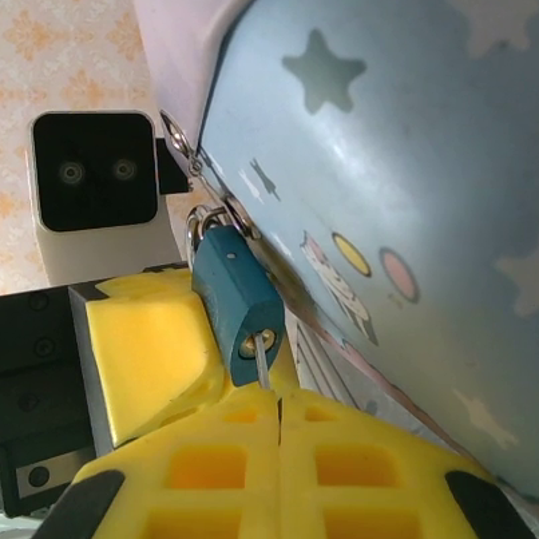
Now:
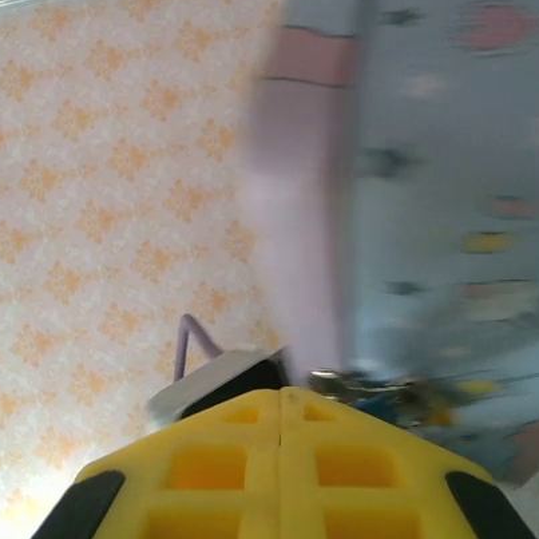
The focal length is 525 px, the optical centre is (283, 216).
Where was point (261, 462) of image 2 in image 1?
on the gripper
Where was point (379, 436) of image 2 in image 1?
on the gripper
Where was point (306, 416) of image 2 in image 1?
on the gripper
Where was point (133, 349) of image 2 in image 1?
hidden
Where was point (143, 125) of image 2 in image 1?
out of view
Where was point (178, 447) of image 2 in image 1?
on the gripper
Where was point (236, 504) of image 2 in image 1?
on the gripper
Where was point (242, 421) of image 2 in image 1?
on the gripper
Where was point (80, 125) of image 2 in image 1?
out of view
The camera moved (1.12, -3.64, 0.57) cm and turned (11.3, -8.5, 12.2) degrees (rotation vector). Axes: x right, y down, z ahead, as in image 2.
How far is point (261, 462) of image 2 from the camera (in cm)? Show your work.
Match in image 1: it moves with the camera, so can't triangulate
Depth by eye ≈ 6.7 cm
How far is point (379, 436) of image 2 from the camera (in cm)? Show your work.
Match in image 1: it moves with the camera, so can't triangulate
Depth by eye ≈ 7.3 cm
